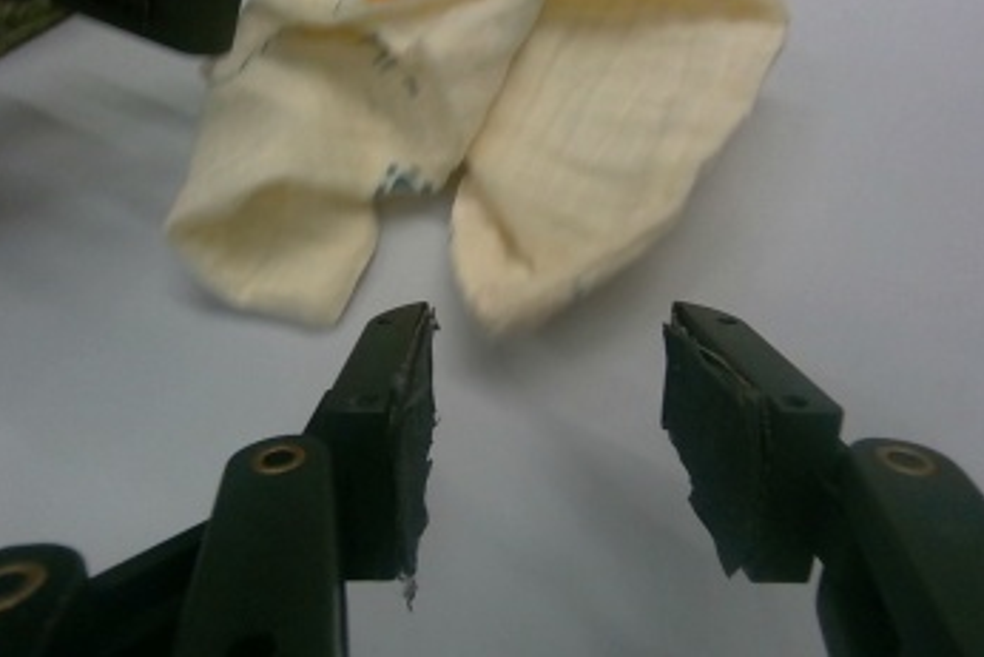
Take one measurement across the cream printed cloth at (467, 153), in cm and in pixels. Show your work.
Actual size: about 13.6 cm
Opposite edges: (194, 153), (715, 153)
Size in pixels = 715 - 194 = 521 px
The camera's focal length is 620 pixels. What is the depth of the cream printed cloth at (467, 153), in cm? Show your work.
Distance = focal length * actual size / size in pixels = 620 * 13.6 / 521 = 16.2 cm
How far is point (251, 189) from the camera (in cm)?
15.5
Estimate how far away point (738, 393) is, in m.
0.076
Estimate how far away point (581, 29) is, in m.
0.176
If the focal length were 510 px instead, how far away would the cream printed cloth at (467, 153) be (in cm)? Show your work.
Distance = focal length * actual size / size in pixels = 510 * 13.6 / 521 = 13.3 cm
